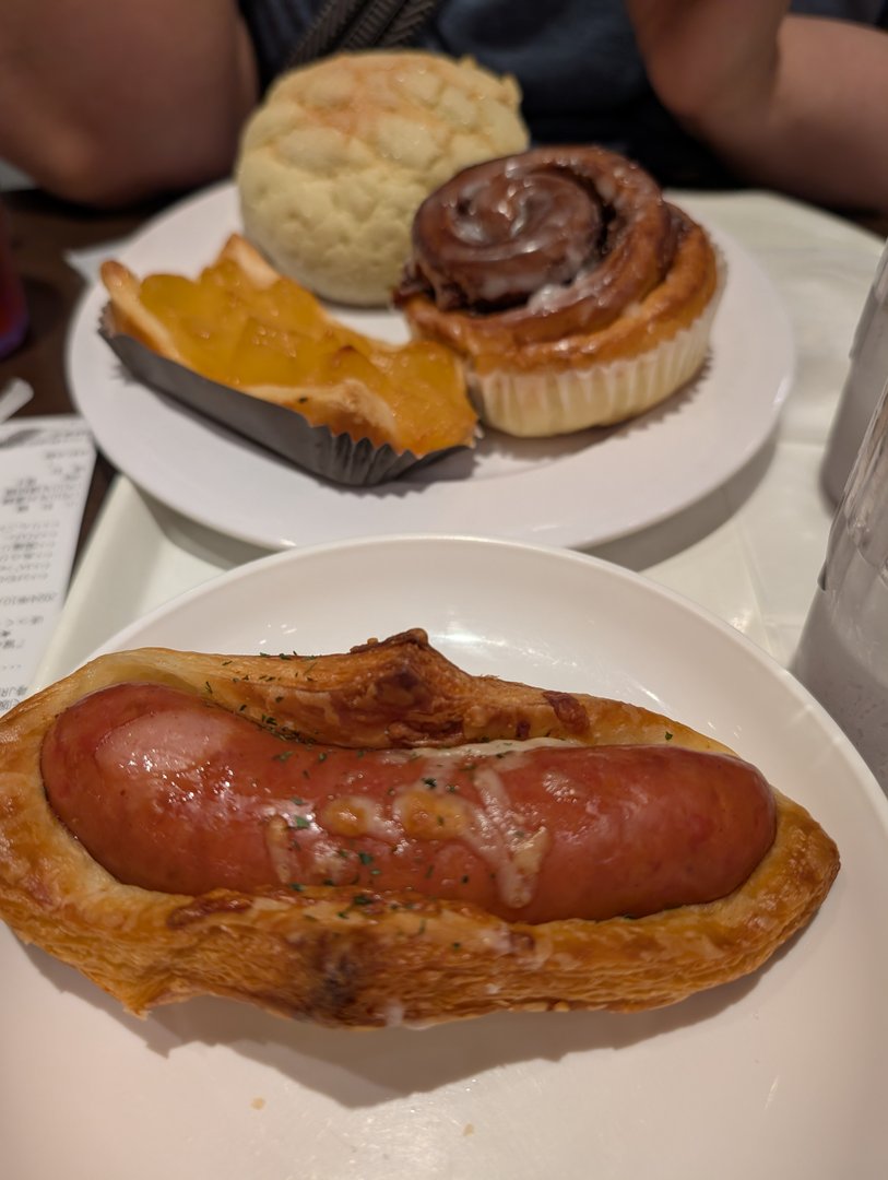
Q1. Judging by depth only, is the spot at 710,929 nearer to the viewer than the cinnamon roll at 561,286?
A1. Yes.

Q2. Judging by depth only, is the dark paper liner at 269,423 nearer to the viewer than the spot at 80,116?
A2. Yes.

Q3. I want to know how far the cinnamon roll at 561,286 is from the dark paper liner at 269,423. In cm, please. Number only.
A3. 9.2

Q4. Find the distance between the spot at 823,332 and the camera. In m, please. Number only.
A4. 0.392

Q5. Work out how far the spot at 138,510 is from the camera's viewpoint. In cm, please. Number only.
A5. 33.4

